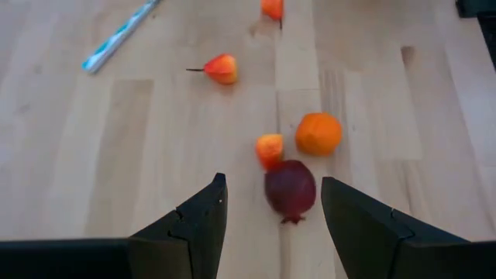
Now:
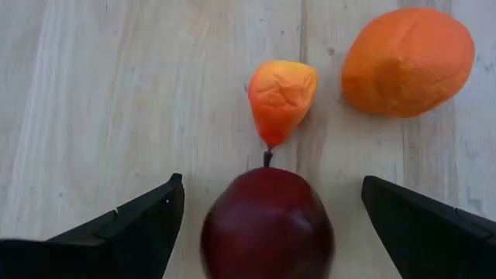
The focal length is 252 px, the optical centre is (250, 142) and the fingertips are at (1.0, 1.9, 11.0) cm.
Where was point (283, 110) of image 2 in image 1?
[271, 154]
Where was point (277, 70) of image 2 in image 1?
[266, 139]
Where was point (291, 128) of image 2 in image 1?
[275, 161]
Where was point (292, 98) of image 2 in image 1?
[274, 149]
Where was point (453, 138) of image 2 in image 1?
[349, 162]
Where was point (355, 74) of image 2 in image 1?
[299, 137]
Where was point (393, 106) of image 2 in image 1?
[316, 150]
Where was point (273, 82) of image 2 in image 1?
[265, 144]
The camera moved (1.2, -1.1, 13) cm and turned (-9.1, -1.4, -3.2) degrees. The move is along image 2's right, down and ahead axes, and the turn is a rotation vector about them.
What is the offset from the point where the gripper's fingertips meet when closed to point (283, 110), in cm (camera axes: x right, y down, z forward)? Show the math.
Match in image 1: (271, 154)
Lens distortion: small
Without the rotation = (271, 154) rotated by (9.1, 1.4, 3.2) degrees = (278, 115)
Parallax in x = 278 - 283 = -5 px, too small to triangulate
Depth by eye ≈ 9.4 cm
Right of the camera = (x - centre x) · depth / focal length = (283 - 250) · 9.4 / 252 = 1.2 cm
Down from the camera = (y - centre y) · depth / focal length = (110 - 142) · 9.4 / 252 = -1.2 cm
Offset = (right, down, depth) - fingertips = (1.2, -1.2, 9.4) - (1.0, 1.9, 11.0) = (0.2, -3.1, -1.6) cm
Between the fingers? no
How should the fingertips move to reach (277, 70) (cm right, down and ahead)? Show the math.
Match in image 1: (266, 139)
Lens distortion: small
Without the rotation = (266, 139) rotated by (9.1, 1.4, 3.2) degrees = (274, 100)
Parallax in y = 100 - 70 = 30 px
Pixels from centre = 100 - 142 = -42 px
Depth = (focal length · move down - pixels from centre · move ahead) / parallax = (252 · (-1.1) - (-42) · 13) / 30 = (-277.2 - (-546)) / 30 = 268.8 / 30 = 9.0 cm
Right of the camera = (x - centre x) · depth / focal length = (277 - 250) · 9.0 / 252 = 1.0 cm
Down from the camera = (y - centre y) · depth / focal length = (70 - 142) · 9.0 / 252 = -2.6 cm
Offset = (right, down, depth) - fingertips = (1.0, -2.6, 9.0) - (1.0, 1.9, 11.0) = (0.0, -4.5, -2.0) cm
Between the fingers? no
